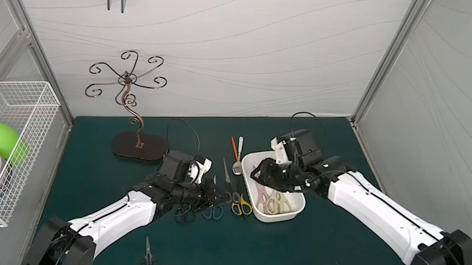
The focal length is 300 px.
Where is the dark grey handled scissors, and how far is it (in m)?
(150, 264), 0.865 m
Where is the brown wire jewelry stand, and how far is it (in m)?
(122, 144), 1.134 m
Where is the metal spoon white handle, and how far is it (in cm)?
(237, 168), 108.4 cm
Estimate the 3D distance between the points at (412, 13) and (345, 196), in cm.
71.0
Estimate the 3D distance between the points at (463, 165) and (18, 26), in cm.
130.4
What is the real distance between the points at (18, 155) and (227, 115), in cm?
81.3
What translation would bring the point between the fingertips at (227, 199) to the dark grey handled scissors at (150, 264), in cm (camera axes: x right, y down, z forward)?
-21.6, 19.3, 3.8
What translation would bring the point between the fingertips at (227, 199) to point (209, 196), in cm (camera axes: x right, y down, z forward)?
-5.1, -2.3, -9.1
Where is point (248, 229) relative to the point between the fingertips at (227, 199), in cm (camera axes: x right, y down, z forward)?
7.4, 11.3, 11.6
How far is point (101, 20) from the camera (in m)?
0.94
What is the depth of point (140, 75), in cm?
90.9
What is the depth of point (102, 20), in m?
0.94
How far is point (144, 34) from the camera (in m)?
0.98
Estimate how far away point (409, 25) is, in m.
0.94
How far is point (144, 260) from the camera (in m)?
0.88
